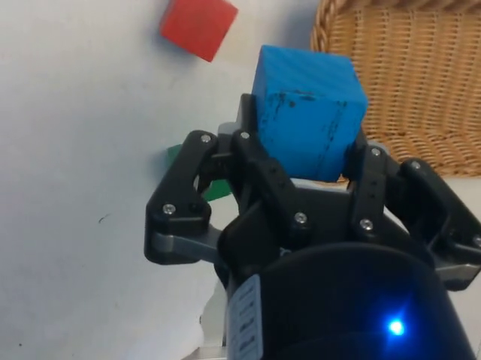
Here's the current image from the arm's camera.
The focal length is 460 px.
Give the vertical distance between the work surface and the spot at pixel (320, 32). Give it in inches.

2.6

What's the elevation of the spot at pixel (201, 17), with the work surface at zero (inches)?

2.0

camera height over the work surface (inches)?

17.6

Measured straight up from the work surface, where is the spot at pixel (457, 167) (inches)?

2.1

